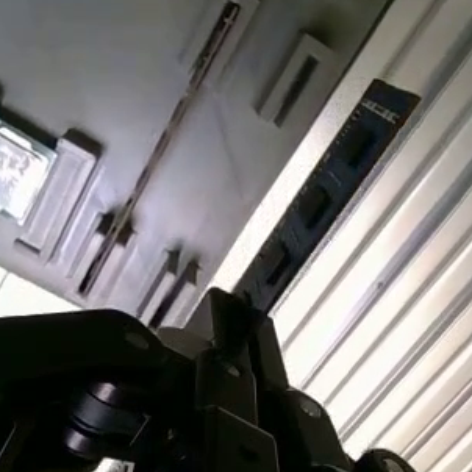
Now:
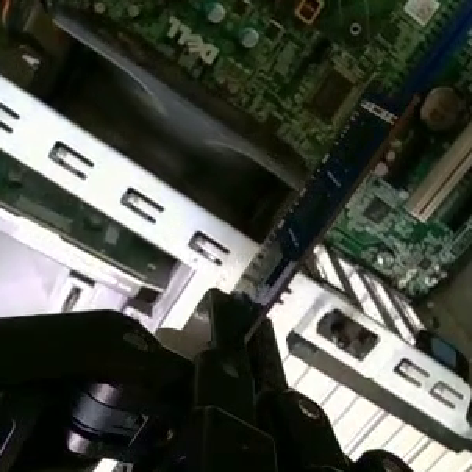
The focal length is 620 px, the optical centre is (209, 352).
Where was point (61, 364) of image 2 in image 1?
on the gripper
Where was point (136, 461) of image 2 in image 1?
on the gripper
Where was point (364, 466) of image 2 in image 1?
on the gripper
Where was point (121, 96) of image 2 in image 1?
out of view
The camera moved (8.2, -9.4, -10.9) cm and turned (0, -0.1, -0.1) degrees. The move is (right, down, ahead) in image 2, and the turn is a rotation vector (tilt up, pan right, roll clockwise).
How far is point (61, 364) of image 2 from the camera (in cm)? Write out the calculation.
In image 1: it moves with the camera, so can't triangulate
Estimated depth ≈ 9.7 cm
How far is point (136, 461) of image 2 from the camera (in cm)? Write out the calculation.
In image 1: it moves with the camera, so can't triangulate
Estimated depth ≈ 10.9 cm
